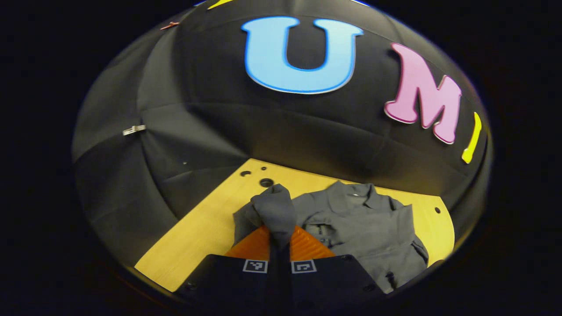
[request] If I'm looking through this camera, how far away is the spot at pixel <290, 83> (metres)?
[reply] 0.310 m.
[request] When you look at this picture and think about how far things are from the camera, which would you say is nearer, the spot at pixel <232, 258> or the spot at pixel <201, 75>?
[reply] The spot at pixel <232, 258>.
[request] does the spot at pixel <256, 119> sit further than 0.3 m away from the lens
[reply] Yes.
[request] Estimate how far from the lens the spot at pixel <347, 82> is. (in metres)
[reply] 0.267 m.
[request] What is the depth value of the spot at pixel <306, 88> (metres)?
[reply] 0.309 m.
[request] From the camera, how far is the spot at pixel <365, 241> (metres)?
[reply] 0.257 m.
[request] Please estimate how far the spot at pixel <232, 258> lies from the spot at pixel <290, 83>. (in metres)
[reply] 0.391 m.
